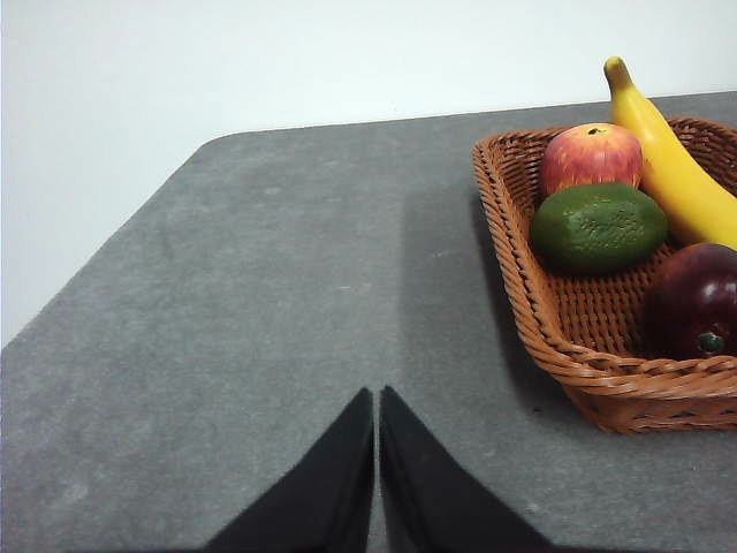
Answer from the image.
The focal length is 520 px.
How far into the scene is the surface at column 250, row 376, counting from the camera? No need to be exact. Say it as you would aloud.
Three hundred six millimetres
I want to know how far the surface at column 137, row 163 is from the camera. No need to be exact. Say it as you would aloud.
Seven hundred forty-eight millimetres
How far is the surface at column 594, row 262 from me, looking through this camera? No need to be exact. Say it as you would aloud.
Three hundred sixteen millimetres
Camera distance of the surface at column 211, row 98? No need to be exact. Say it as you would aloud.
Six hundred ninety-eight millimetres
